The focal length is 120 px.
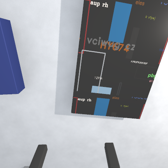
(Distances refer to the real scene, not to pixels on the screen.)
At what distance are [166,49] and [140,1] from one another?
0.101m

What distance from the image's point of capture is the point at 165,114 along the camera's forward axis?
26.6 centimetres

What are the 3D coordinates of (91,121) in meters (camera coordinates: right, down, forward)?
(0.018, 0.084, 0.264)

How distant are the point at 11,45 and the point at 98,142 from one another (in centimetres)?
27.1

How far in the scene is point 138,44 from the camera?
18.9 cm

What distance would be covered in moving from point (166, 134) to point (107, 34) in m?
0.283

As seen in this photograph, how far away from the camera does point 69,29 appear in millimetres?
196

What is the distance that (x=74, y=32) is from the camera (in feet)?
0.650

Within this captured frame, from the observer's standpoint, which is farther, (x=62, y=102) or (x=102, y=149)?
(x=102, y=149)

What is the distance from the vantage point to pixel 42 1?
0.594ft

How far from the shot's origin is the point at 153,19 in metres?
0.177

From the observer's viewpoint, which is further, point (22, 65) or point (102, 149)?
point (102, 149)

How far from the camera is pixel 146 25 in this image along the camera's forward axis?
7.08 inches

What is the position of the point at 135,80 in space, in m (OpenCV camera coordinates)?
(0.093, -0.006, 0.211)

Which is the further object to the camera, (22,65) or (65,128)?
(65,128)

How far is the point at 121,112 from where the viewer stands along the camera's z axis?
0.234 meters

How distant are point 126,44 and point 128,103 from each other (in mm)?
110
